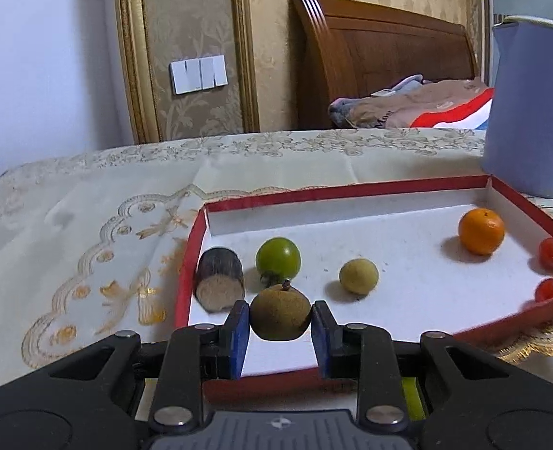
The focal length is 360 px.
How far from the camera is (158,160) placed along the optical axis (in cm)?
56.1

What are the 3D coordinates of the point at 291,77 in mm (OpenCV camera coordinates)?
(54, -528, 1220)

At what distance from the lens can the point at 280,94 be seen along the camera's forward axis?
1.206 metres

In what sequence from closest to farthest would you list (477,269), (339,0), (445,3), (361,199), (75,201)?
(477,269) → (361,199) → (75,201) → (339,0) → (445,3)

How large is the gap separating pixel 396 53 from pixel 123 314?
1.633 meters

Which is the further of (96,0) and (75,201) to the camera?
(96,0)

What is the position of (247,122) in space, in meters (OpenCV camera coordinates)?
(-0.092, -0.320, 1.103)

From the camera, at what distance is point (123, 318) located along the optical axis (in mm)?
242

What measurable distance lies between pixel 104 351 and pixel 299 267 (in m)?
0.200

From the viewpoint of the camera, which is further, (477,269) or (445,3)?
(445,3)

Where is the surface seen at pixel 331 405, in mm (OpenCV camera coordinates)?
(30, 100, 181)

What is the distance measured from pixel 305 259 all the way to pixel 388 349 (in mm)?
214

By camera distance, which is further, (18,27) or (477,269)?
(18,27)

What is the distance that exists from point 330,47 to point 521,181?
97.0 cm

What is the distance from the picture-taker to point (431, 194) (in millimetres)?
353

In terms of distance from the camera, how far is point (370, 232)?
0.329 metres

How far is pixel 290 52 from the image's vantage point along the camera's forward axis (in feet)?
3.872

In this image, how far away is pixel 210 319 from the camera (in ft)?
0.796

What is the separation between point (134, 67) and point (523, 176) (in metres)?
0.847

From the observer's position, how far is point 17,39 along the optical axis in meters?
0.621

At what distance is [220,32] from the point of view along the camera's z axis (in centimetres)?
93.0

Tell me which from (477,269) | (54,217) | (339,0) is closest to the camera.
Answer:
(477,269)

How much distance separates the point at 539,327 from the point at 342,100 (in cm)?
109.8
